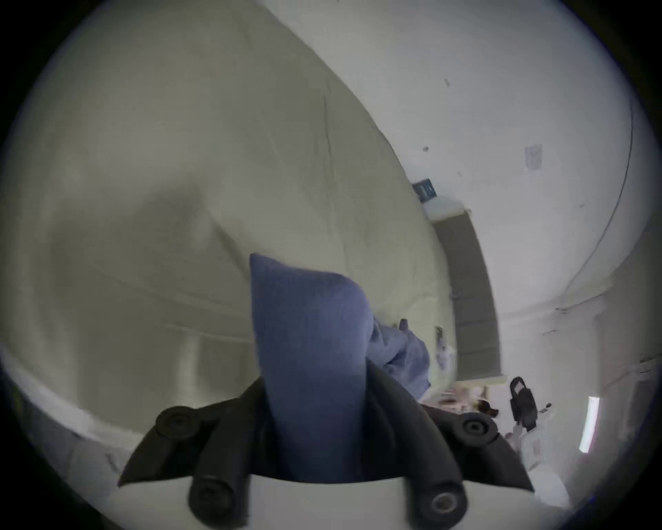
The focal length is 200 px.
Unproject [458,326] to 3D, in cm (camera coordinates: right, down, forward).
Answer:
(72.0, 34.5, 93.0)

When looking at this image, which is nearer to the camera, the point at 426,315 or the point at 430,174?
the point at 426,315

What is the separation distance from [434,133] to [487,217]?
928 millimetres

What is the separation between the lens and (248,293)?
6.04 inches

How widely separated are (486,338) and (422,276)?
0.653 metres

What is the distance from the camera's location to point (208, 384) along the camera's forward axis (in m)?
0.108

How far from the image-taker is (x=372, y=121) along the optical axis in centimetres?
74.4

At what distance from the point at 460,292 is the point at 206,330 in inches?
49.14

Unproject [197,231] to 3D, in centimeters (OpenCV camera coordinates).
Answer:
(-10.3, -2.7, 12.6)

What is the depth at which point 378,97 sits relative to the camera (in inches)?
28.51

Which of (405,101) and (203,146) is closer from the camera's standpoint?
(203,146)

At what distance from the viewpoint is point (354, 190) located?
349mm

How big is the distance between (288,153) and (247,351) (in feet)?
0.747

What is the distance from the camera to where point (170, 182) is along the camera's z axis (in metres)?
0.108

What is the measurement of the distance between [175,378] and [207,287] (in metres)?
0.072

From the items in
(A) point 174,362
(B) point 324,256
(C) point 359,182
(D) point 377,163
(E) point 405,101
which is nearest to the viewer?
(A) point 174,362

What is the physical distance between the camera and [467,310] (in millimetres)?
936

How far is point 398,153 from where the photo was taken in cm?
100.3

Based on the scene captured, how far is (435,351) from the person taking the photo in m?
0.657

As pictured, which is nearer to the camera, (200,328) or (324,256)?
(200,328)

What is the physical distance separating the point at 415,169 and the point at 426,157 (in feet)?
0.380

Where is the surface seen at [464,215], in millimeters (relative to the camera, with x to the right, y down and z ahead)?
(989, -374, 1213)

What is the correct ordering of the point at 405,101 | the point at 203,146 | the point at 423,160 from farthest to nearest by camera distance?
the point at 423,160 → the point at 405,101 → the point at 203,146
